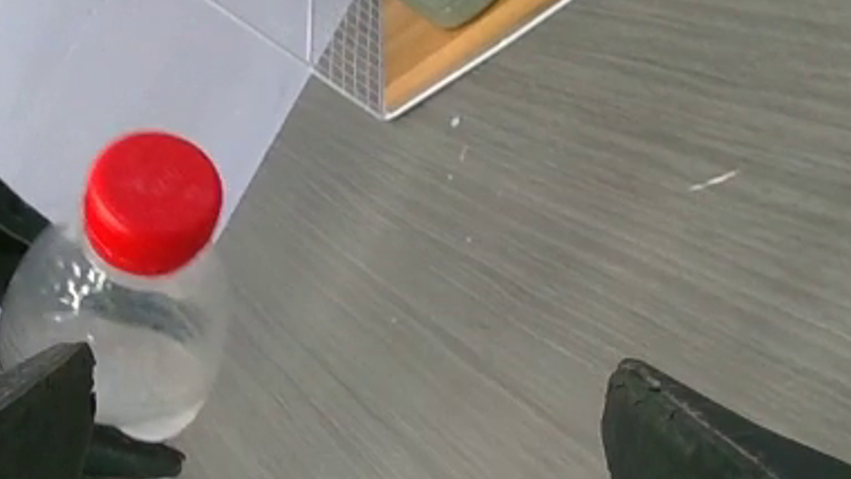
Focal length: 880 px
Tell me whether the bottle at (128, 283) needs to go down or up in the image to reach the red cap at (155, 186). Up
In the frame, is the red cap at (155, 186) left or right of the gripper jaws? Left
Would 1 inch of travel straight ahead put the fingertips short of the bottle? Yes
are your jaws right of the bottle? Yes
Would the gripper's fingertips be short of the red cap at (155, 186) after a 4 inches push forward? No
